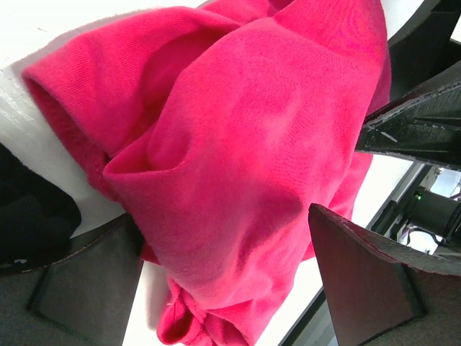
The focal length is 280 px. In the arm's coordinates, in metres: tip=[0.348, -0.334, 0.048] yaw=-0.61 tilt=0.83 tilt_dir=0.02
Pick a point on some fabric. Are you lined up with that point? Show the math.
Fabric: pixel (213, 118)
Where the gripper would land, going straight down: (229, 210)
Gap right in the picture ≈ -0.021 m
Gap up in the picture ≈ 0.055 m
Picture right, in the arm's axes = (cos(yaw), sin(yaw)) = (cos(-0.61), sin(-0.61)) = (0.820, -0.573)
Picture up, in the arm's axes = (-sin(yaw), cos(yaw)) = (0.573, 0.820)
Move = gap right * picture right + gap up * picture up = -0.021 * (0.820, -0.573) + 0.055 * (0.573, 0.820) = (0.014, 0.057) m
New position = tip + move = (0.348, -0.334) + (0.014, 0.057) = (0.362, -0.277) m
Distance to move = sqrt(0.014^2 + 0.057^2) = 0.059 m
Lined up (within 0.02 m)? 0.059 >= 0.02, so no
